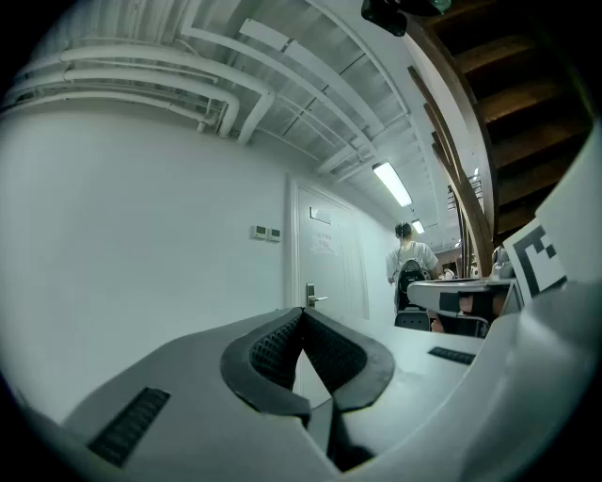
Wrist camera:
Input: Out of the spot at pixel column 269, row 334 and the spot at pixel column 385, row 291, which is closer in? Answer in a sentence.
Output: In the depth comparison of the spot at pixel column 269, row 334 and the spot at pixel column 385, row 291, the closer one is the spot at pixel column 269, row 334.
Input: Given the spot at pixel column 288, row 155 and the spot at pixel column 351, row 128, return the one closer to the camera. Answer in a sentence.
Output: Out of the spot at pixel column 288, row 155 and the spot at pixel column 351, row 128, closest to the camera is the spot at pixel column 351, row 128.
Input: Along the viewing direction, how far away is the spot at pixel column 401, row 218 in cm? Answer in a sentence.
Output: The spot at pixel column 401, row 218 has a depth from the camera of 358 cm.
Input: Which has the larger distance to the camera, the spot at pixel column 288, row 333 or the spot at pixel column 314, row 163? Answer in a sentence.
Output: In terms of distance to the camera, between the spot at pixel column 288, row 333 and the spot at pixel column 314, row 163 the larger belongs to the spot at pixel column 314, row 163.
